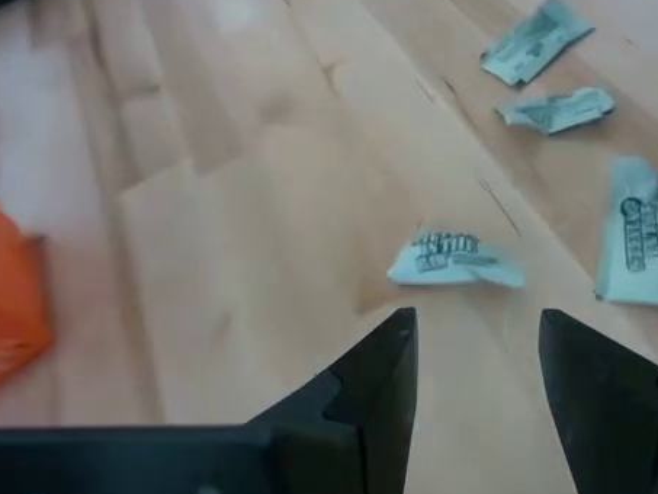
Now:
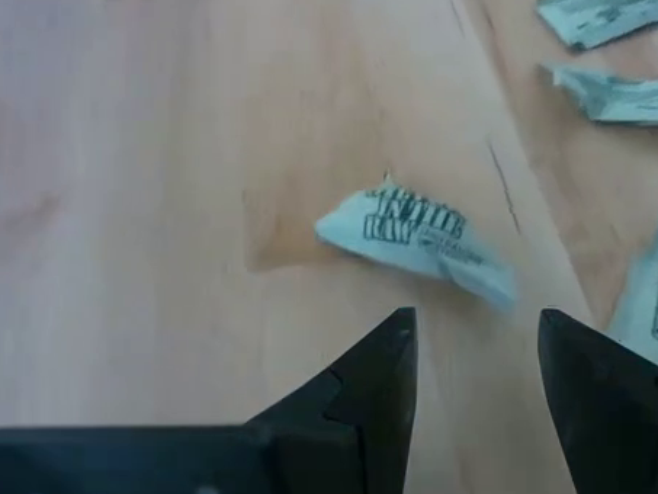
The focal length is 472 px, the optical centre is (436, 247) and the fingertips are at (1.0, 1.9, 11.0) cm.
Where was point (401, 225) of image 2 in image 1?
[439, 257]
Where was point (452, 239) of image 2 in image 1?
[473, 254]
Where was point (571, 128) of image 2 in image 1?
[533, 145]
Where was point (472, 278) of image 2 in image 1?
[494, 274]
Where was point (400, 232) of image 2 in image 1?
[440, 261]
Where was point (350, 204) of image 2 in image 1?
[404, 254]
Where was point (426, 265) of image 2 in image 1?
[463, 275]
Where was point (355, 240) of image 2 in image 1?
[414, 275]
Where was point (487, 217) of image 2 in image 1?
[492, 228]
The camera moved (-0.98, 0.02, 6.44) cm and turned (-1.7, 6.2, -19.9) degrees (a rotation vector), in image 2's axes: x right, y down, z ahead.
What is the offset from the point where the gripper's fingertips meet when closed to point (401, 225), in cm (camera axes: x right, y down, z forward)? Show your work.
Match in image 1: (439, 257)
Lens distortion: small
Without the rotation = (439, 257) rotated by (1.7, -6.2, 19.9) degrees = (388, 235)
Parallax in x = 388 − 401 = -13 px
Pixels from centre = 388 − 436 = -48 px
Depth = (focal length × move right − pixels from centre × move ahead) ÷ parallax = (472 × (-0.98) − (-48) × 6.44) ÷ (-13) = (-462.56 − (-309.12)) ÷ (-13) = -153.44 ÷ (-13) = 11.8 cm
Right of the camera = (x − centre x) × depth ÷ focal length = (401 − 436) × 11.8 ÷ 472 = -0.9 cm
Down from the camera = (y − centre y) × depth ÷ focal length = (225 − 247) × 11.8 ÷ 472 = -0.6 cm
From the fingertips = (right, down, depth) − fingertips = (-0.9, -0.6, 11.8) − (1.0, 1.9, 11.0) = (-1.9, -2.5, 0.8) cm
Between the fingers? no
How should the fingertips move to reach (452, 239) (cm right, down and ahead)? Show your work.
Match in image 1: (473, 254)
Lens distortion: small
Without the rotation = (473, 254) rotated by (1.7, -6.2, 19.9) degrees = (421, 244)
Parallax in x = 421 − 452 = -31 px
Pixels from centre = 421 − 436 = -15 px
Depth = (focal length × move right − pixels from centre × move ahead) ÷ parallax = (472 × (-0.98) − (-15) × 6.44) ÷ (-31) = (-462.56 − (-96.6)) ÷ (-31) = -365.96 ÷ (-31) = 11.8 cm
Right of the camera = (x − centre x) × depth ÷ focal length = (452 − 436) × 11.8 ÷ 472 = 0.4 cm
Down from the camera = (y − centre y) × depth ÷ focal length = (239 − 247) × 11.8 ÷ 472 = -0.2 cm
From the fingertips = (right, down, depth) − fingertips = (0.4, -0.2, 11.8) − (1.0, 1.9, 11.0) = (-0.6, -2.1, 0.8) cm
Between the fingers? no
